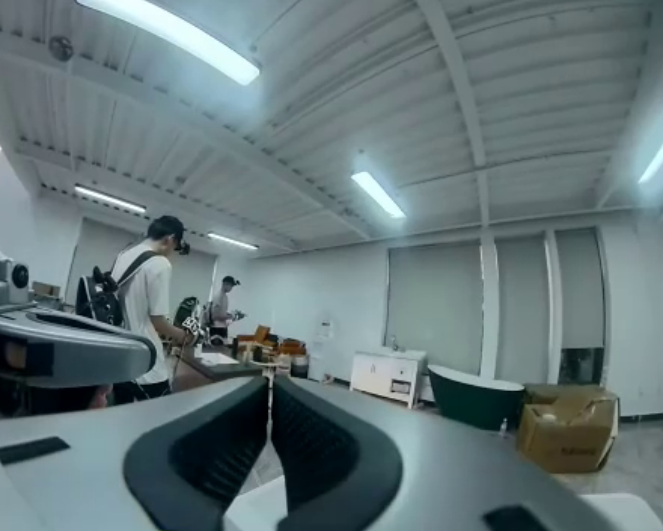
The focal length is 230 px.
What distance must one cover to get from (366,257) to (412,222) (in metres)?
1.106

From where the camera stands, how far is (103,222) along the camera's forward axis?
11.132ft

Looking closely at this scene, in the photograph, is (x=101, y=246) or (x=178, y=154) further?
(x=101, y=246)

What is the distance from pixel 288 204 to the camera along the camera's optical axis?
356.6cm

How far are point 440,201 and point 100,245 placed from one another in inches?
259.84

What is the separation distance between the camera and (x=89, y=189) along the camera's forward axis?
208.9 centimetres

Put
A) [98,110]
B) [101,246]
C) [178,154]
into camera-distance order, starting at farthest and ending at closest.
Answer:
[101,246]
[178,154]
[98,110]

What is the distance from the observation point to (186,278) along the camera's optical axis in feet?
15.886

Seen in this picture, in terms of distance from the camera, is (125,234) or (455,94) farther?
(125,234)

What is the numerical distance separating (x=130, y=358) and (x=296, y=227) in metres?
4.557

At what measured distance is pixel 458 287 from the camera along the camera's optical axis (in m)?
3.616

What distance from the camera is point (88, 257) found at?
311.6 cm

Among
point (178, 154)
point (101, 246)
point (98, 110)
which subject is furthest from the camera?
point (101, 246)

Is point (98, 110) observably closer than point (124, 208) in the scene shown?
Yes

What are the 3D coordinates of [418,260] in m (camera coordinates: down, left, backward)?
(-0.092, -1.542, -4.081)

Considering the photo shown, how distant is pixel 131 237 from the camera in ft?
12.894

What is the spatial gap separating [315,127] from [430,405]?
4.045 meters

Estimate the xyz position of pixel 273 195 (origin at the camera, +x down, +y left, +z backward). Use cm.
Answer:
(-107.4, 85.1, -328.1)

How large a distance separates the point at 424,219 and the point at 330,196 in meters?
1.668

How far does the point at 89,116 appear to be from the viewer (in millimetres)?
1279

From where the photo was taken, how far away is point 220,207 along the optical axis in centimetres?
368.3

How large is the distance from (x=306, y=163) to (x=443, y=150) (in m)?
1.513

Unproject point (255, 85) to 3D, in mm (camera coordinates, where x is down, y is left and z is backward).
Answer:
(-1461, 534, -1473)
